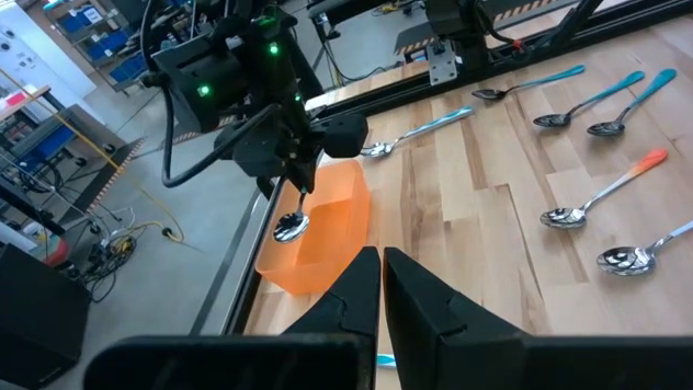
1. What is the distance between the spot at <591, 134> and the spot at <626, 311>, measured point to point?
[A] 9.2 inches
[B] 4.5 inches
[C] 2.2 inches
A
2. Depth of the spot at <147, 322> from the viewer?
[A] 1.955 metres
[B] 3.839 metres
A
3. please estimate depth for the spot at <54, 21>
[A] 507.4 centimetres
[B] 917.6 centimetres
A
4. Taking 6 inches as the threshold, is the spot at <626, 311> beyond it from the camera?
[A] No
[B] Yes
B
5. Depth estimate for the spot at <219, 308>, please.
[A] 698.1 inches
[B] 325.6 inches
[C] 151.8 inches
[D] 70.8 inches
D
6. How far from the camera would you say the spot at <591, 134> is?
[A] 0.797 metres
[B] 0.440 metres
B
